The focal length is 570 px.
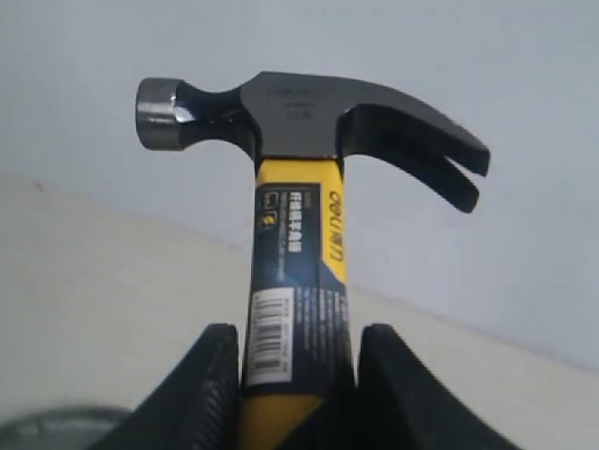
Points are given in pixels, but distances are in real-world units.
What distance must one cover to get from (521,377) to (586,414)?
0.049 m

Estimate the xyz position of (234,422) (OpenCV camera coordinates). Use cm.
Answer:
(-1.2, 3.7, 10.7)

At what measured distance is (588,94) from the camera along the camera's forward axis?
0.332m

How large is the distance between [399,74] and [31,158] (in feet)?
1.644

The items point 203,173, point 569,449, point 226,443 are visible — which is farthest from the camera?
point 203,173

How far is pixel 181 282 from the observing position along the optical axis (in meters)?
0.554

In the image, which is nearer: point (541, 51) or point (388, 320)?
point (541, 51)

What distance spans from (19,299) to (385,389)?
54.0 centimetres

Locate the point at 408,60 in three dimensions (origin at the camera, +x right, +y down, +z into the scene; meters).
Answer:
(0.073, -0.110, 0.377)

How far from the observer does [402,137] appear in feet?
0.516

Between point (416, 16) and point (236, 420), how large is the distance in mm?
314

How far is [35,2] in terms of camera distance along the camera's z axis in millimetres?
527

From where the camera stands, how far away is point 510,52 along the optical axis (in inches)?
13.43

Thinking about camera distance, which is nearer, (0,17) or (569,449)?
(569,449)

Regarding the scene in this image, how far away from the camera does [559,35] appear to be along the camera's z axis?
322 mm

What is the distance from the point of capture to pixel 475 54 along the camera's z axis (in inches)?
13.88

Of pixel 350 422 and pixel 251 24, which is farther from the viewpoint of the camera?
pixel 251 24

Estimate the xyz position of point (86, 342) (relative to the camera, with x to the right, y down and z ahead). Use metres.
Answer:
(-0.185, 0.101, 0.499)

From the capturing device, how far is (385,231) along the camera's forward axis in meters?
0.474

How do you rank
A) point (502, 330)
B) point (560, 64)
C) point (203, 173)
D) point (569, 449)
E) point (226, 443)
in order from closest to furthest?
point (226, 443) < point (560, 64) < point (569, 449) < point (502, 330) < point (203, 173)

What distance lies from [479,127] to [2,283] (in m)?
0.474

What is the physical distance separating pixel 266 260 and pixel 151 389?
1.239 feet

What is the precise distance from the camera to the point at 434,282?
1.567 ft
